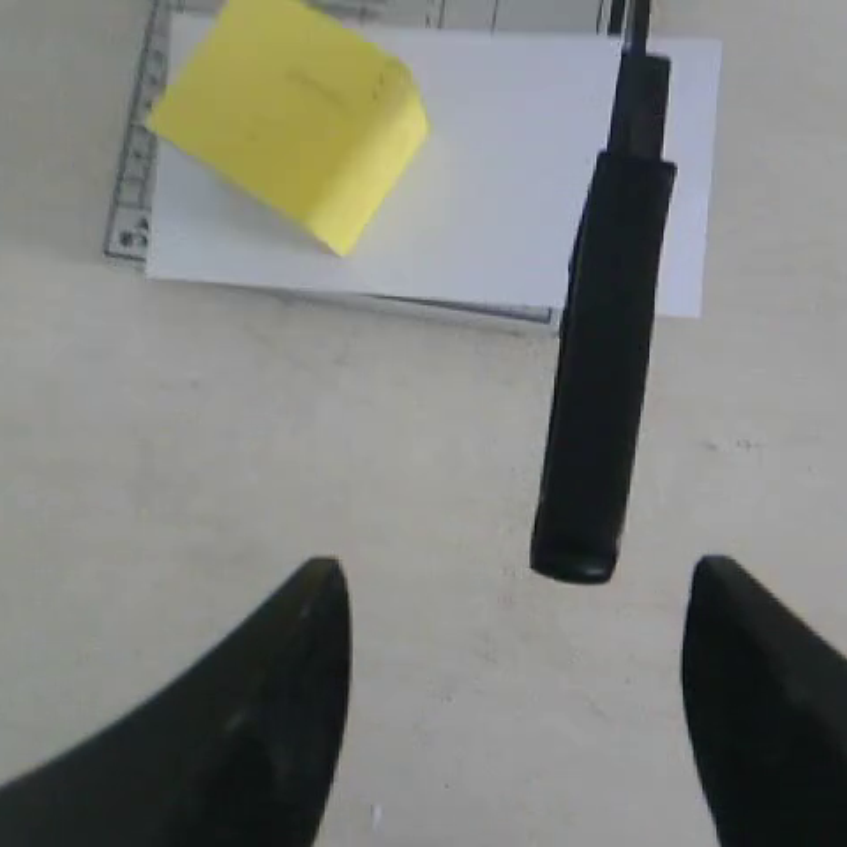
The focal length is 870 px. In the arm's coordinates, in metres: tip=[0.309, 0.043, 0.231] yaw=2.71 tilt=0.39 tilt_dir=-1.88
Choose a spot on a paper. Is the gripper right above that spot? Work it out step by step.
Paper: pixel (284, 101)
Where the gripper would land: (528, 551)
Error right in the image ≈ -0.080 m
Error up in the image ≈ 0.123 m
Image right, in the arm's axes = (cos(yaw), sin(yaw)) = (cos(2.71), sin(2.71)) = (-0.908, 0.418)
Image up, in the arm's axes = (-sin(yaw), cos(yaw)) = (-0.418, -0.908)
Move = error right × image right + error up × image up = -0.080 × (-0.908, 0.418) + 0.123 × (-0.418, -0.908) = (0.021, -0.145) m
Goal = tip + move = (0.309, 0.043) + (0.021, -0.145) = (0.330, -0.102) m
Distance to move = √(0.021² + (-0.145)²) = 0.147 m
Lined up (within 0.02 m)? 0.147 ≥ 0.02, so no
